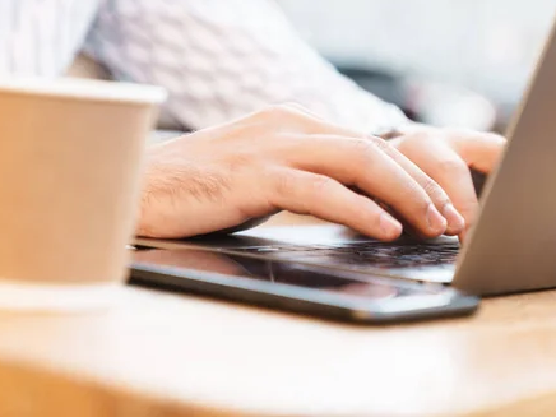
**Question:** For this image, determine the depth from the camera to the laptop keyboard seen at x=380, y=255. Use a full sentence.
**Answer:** The laptop keyboard seen at x=380, y=255 has a depth from the camera of 80 centimetres.

